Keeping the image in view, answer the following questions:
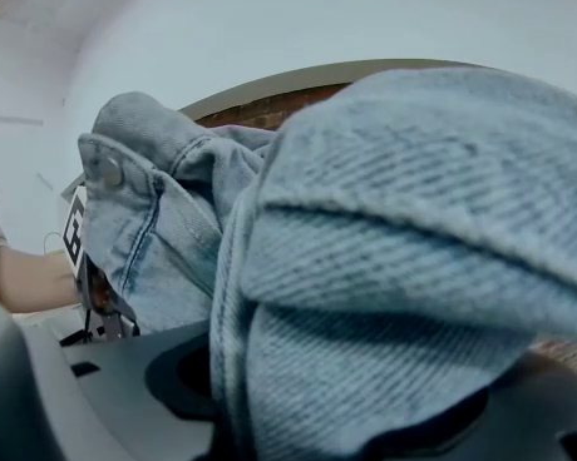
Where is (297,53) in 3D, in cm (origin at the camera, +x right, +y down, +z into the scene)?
(0.7, -41.2, 34.4)

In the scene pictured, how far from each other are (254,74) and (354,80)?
0.252 metres

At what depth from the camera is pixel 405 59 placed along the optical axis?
27.3 cm

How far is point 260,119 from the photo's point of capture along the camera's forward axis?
54.5 centimetres

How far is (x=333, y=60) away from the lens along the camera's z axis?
0.324m

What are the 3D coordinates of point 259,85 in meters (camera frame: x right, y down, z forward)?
(-0.086, -0.369, 0.418)

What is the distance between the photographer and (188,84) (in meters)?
0.454

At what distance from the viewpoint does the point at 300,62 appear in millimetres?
347

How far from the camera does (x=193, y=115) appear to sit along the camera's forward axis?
21.13 inches

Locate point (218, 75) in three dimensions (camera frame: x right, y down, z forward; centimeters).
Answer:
(-20.0, -41.1, 41.8)

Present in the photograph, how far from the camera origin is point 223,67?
1.340 feet

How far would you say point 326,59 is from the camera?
12.88 inches

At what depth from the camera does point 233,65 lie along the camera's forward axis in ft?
1.309
